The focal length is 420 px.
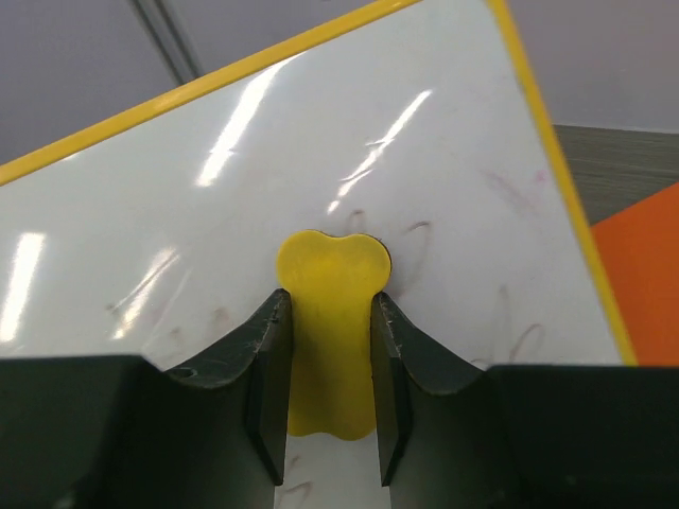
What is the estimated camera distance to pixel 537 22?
11.83 inches

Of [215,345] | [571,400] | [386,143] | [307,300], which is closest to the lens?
[571,400]

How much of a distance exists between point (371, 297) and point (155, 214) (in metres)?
0.09

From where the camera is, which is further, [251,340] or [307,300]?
[307,300]

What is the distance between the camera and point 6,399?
0.03m

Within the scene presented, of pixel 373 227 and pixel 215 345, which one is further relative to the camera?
pixel 373 227

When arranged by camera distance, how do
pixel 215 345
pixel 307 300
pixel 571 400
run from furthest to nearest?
pixel 307 300
pixel 215 345
pixel 571 400

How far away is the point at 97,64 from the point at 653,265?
19.56 inches

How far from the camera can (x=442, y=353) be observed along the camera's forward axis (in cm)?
9.0

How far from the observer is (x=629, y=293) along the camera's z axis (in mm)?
231

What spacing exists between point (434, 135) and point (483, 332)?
0.08 meters

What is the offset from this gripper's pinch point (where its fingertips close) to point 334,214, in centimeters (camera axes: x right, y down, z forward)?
(0.0, -3.3, 1.1)

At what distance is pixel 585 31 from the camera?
29.0cm

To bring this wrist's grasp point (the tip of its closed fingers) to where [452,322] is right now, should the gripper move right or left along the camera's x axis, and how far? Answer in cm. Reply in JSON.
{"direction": "right", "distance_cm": 4.7}

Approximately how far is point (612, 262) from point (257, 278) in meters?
0.21

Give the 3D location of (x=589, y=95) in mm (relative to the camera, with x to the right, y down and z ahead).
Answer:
(196, -125, 324)

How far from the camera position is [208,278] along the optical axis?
6.08 inches

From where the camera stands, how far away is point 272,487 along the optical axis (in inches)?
3.33

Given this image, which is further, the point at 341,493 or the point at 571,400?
the point at 341,493

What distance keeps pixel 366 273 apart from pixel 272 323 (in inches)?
1.43

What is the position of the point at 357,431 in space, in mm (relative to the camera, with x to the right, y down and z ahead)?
(5, 59, 138)

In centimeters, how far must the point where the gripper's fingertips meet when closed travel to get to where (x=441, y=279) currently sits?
4.6

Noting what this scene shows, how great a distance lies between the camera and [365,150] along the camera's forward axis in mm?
161

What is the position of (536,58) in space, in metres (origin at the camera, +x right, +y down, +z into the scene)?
(0.152, -0.152, 0.320)

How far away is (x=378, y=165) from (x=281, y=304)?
0.226ft

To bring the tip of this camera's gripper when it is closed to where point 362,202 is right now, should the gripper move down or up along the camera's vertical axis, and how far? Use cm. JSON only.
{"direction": "up", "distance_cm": 3.8}

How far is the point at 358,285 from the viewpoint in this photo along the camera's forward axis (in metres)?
0.13
